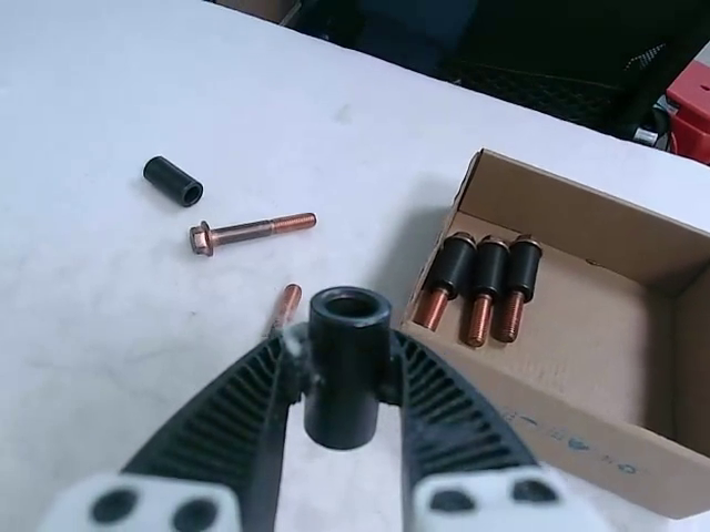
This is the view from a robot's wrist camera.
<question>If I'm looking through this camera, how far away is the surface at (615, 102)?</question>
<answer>586 mm</answer>
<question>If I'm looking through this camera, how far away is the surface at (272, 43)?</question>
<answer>416 mm</answer>
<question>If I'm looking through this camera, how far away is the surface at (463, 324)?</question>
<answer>262 mm</answer>
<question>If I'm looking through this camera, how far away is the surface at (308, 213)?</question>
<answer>291 mm</answer>
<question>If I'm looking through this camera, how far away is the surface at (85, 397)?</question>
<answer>219 mm</answer>
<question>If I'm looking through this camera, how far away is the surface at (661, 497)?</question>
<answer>207 mm</answer>
